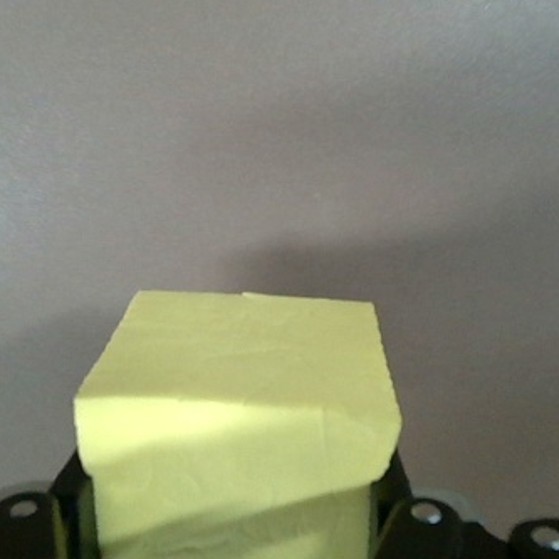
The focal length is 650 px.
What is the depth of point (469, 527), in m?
0.116
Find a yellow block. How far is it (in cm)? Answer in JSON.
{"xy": [237, 418], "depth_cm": 12.3}
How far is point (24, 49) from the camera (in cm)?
23.3
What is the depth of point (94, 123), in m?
0.238
